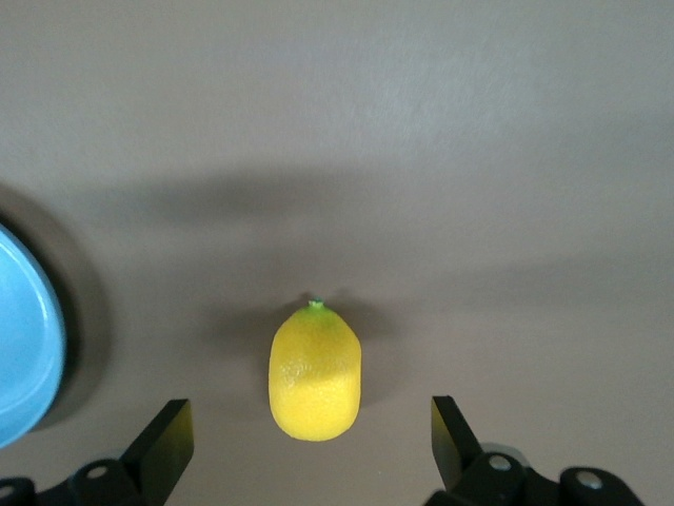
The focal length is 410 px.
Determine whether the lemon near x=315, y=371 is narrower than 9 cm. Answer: yes
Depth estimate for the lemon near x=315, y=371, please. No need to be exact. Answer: Estimated at 24 cm.
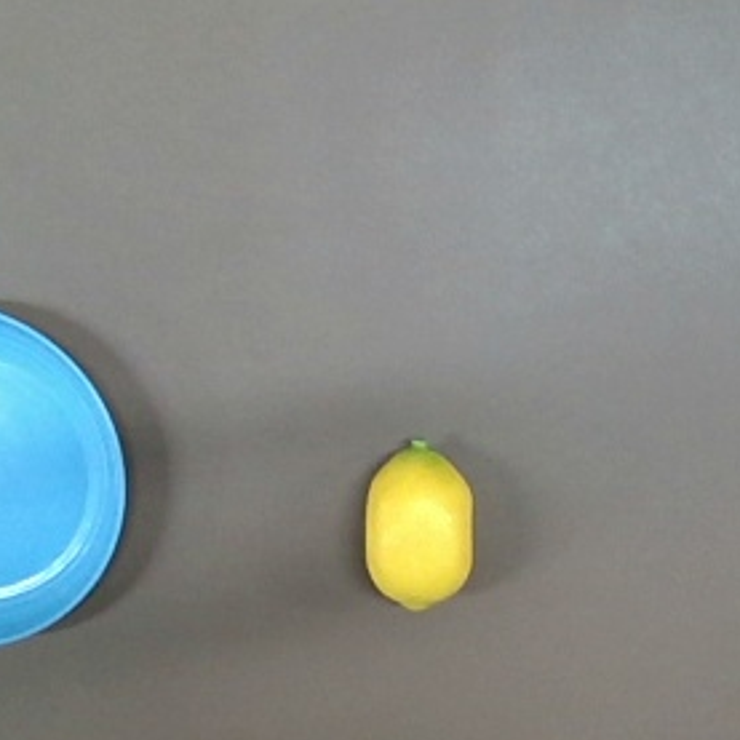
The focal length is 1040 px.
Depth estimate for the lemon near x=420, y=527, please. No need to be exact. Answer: Estimated at 54 cm.
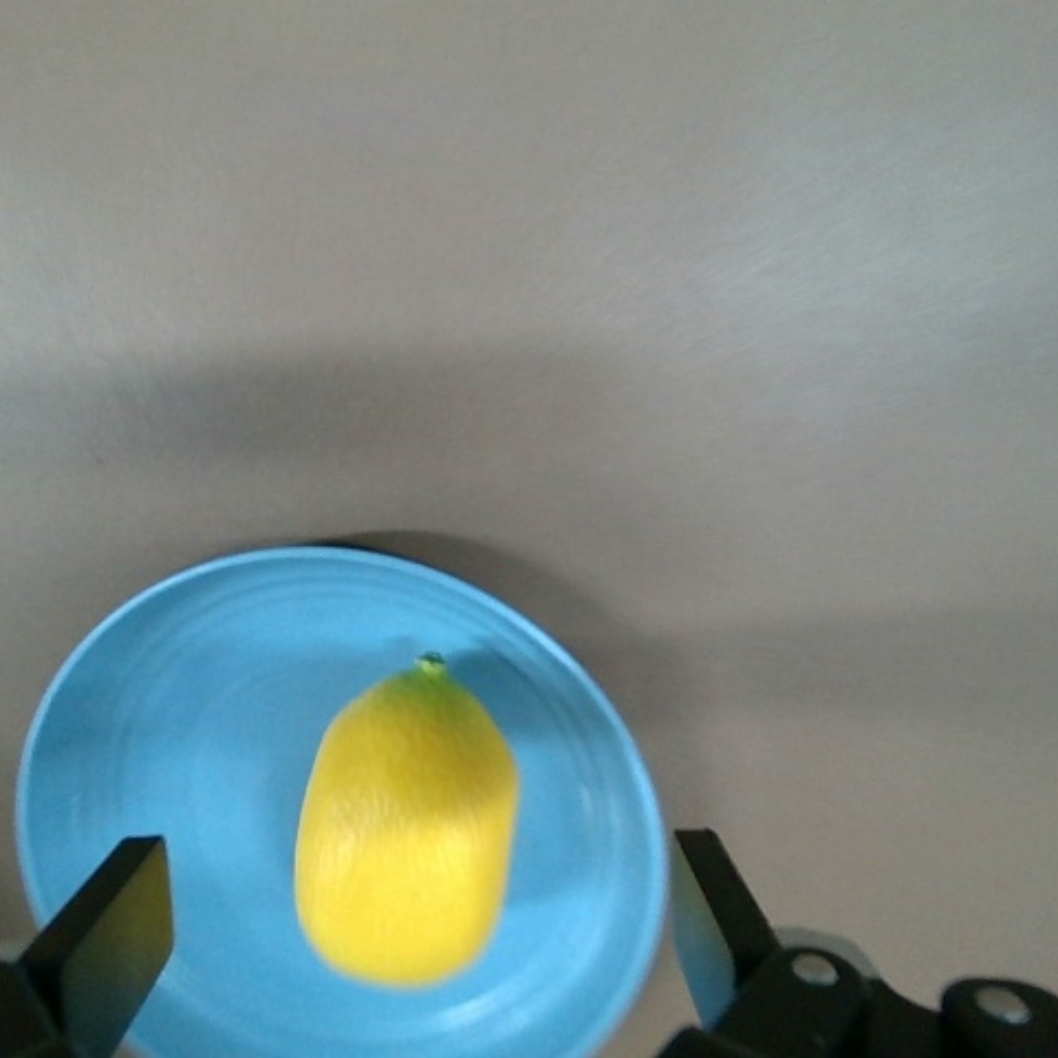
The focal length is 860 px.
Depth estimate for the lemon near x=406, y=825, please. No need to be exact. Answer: Estimated at 21 cm.
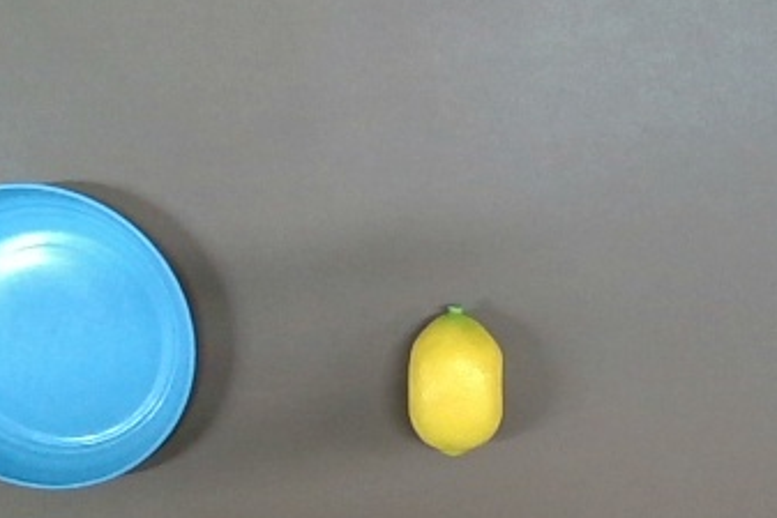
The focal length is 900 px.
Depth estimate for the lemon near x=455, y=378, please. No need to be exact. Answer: Estimated at 53 cm.
